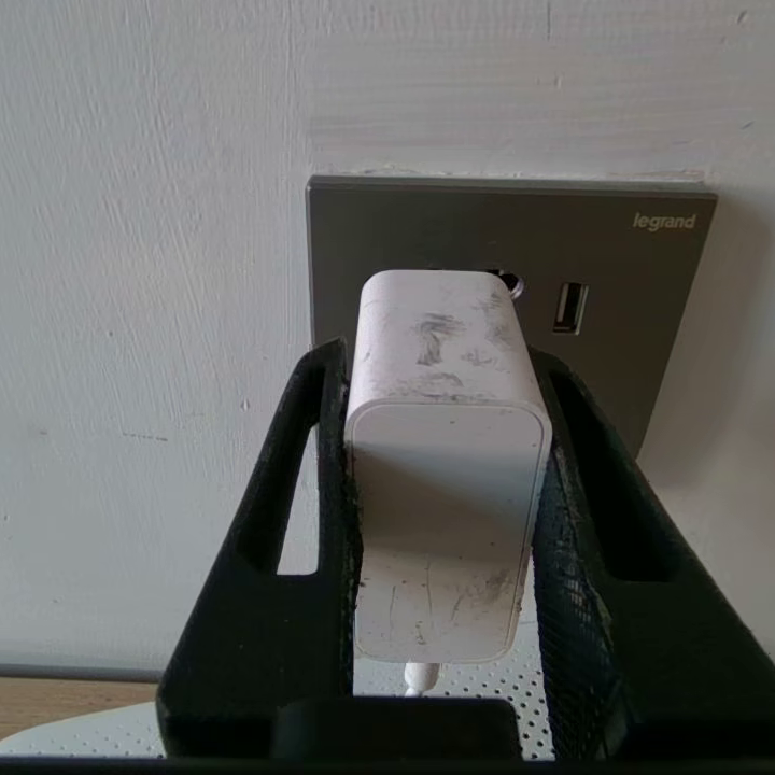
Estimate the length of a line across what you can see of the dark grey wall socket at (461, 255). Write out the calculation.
Physical span ~ 9.1 cm
Endpoints: (306, 206), (679, 324)
Apparent span = sqrt((679 - 306)**2 + (324 - 206)**2) = 391 px
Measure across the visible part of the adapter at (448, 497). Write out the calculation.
Physical span ~ 6.9 cm
Endpoints: (448, 270), (448, 663)
Apparent span = 663 - 270 = 393 px
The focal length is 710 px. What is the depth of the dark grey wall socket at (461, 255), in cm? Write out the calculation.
Depth = focal length * physical span / apparent span = 710 * 9.1 / 391 = 16.5 cm
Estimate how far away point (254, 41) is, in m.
0.143
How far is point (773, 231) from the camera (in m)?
0.160
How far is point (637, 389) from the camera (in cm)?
17.6
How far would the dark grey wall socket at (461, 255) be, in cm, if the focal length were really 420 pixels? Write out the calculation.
Depth = focal length * physical span / apparent span = 420 * 9.1 / 391 = 9.8 cm
